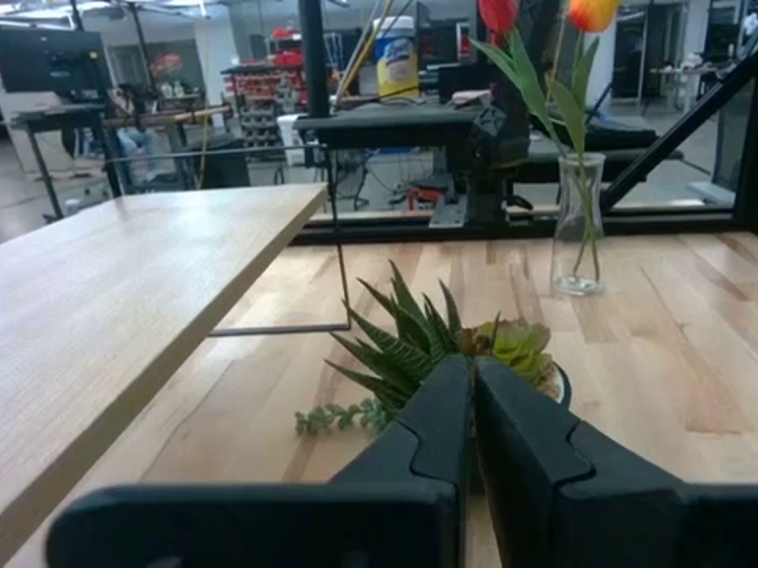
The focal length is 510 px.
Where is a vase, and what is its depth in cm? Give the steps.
Location: (575, 275)
Edges: (576, 294), (578, 160)
Apparent size = √((578 − 576)² + (294 − 160)²) = 134 px
True size ≈ 14.9 cm
Distance = focal length × true size / apparent size = 510 × 14.9 / 134 = 56.7 cm
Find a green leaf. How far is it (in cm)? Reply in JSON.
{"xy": [572, 112], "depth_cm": 50.0}
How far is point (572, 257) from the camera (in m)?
0.57
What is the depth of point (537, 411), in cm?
7.8
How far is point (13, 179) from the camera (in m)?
4.33
